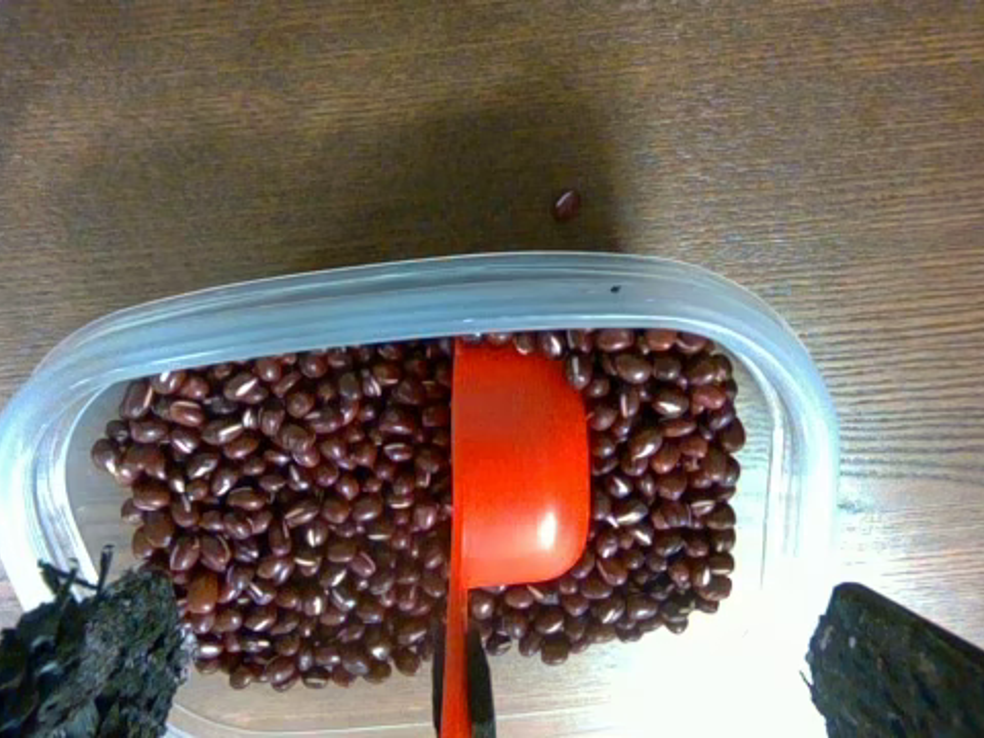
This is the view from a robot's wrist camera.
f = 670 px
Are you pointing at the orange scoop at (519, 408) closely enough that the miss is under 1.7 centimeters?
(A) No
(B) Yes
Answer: (B) Yes
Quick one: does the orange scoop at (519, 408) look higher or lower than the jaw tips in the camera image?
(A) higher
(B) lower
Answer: (A) higher
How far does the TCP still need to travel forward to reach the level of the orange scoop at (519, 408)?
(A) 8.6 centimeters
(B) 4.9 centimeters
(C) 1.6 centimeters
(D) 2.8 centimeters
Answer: (B) 4.9 centimeters
